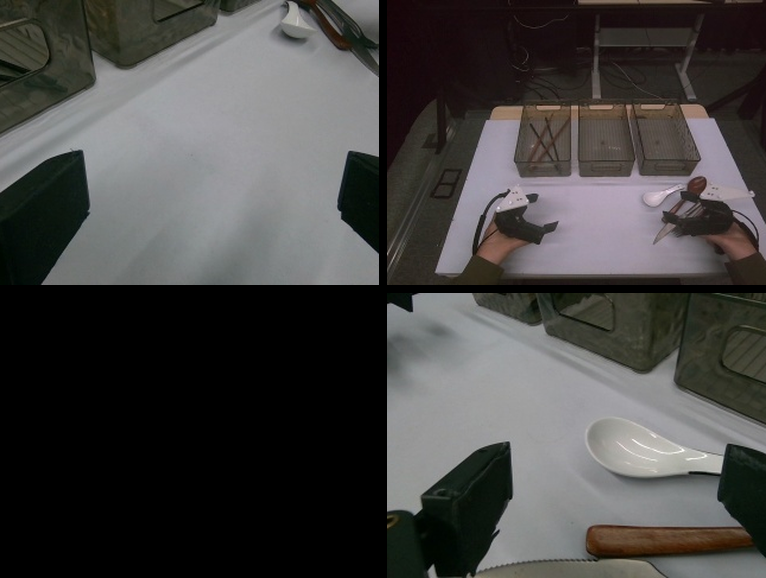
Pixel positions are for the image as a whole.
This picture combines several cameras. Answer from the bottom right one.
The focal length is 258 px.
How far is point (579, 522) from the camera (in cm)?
15.1
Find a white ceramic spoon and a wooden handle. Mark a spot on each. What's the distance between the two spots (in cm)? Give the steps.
White ceramic spoon: at (635, 449), depth ≈ 16.9 cm
Wooden handle: at (667, 540), depth ≈ 13.3 cm
Gap in the image plane ≈ 4.6 cm
Depth gap = 16.9 - 13.3 = 3.6 cm
Distance = sqrt(gap in the image plane^2 + depth gap^2) = sqrt(4.6^2 + 3.6^2) = 5.8 cm
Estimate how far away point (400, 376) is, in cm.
28.8
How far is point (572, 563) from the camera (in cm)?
13.5
